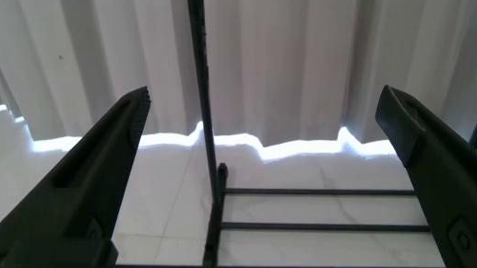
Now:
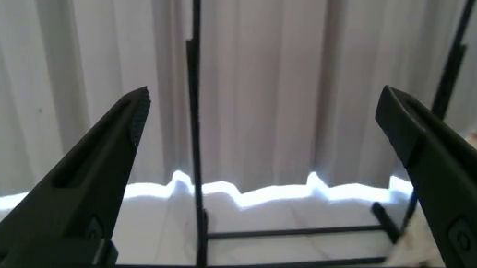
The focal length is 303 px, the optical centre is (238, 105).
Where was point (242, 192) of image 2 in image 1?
[265, 145]
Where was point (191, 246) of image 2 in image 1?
[208, 200]
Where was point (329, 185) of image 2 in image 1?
[362, 141]
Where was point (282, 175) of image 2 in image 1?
[310, 129]
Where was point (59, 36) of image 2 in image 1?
out of view
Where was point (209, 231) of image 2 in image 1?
[228, 186]
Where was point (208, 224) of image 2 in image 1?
[227, 178]
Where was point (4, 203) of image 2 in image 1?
[39, 146]
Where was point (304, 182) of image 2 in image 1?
[334, 138]
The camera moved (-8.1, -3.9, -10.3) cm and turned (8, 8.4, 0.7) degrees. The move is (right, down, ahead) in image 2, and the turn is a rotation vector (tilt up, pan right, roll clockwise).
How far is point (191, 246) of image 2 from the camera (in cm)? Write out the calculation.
Same point in image 1: (208, 200)
Lens distortion: small
With the camera's turn undone = (208, 200) rotated by (-8, -8.4, -0.7) degrees = (161, 253)
Disparity in x = 161 - 191 = -30 px
Pixels from centre = 161 - 238 = -77 px
Depth = (focal length · move right - pixels from centre · move ahead) / disparity = (303 · (-8.1) - (-77) · (-10.3)) / (-30) = (-2454.3 - 793.1) / (-30) = -3247.4 / (-30) = 108.2 cm
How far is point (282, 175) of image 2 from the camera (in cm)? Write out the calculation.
Same point in image 1: (310, 129)
Lens distortion: small
With the camera's turn undone = (310, 129) rotated by (-8, -8.4, -0.7) degrees = (266, 171)
Disparity in x = 266 - 282 = -16 px
Pixels from centre = 266 - 238 = 28 px
Depth = (focal length · move right - pixels from centre · move ahead) / disparity = (303 · (-8.1) - 28 · (-10.3)) / (-16) = (-2454.3 - (-288.4)) / (-16) = -2165.9 / (-16) = 135.4 cm
